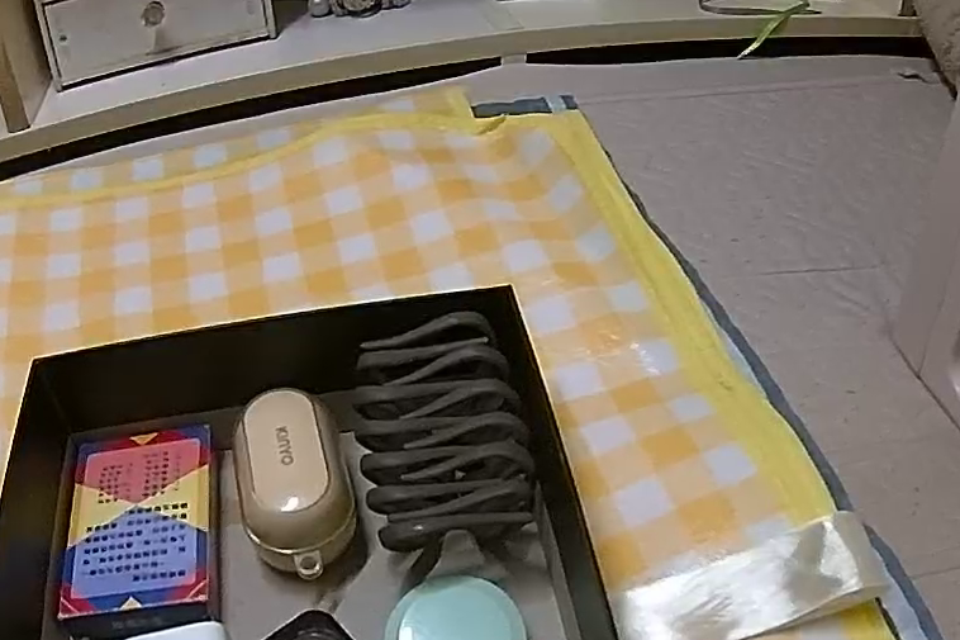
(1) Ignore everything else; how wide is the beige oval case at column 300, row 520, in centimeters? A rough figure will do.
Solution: approx. 4 cm
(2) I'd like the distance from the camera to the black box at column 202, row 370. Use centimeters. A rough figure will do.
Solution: approx. 37 cm
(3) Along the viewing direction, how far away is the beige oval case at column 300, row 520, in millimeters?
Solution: approx. 337 mm
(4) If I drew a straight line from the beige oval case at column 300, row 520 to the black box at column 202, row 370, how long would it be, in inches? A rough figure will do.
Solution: approx. 3 in
